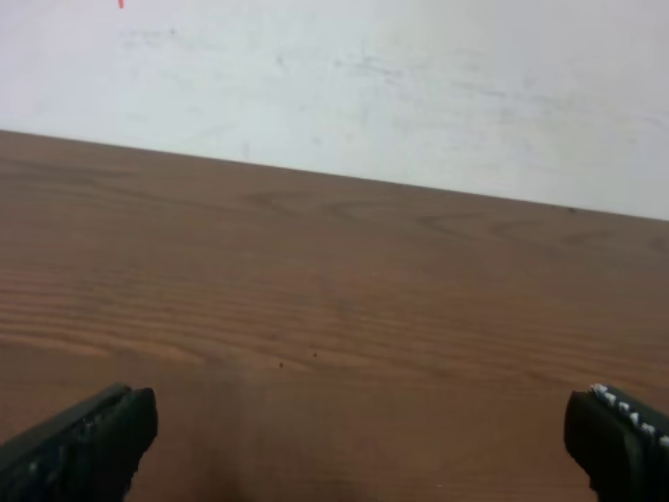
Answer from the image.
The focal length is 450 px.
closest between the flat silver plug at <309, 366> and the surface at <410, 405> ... No flat silver plug in this image
pixel of the white wall ... <473, 84>
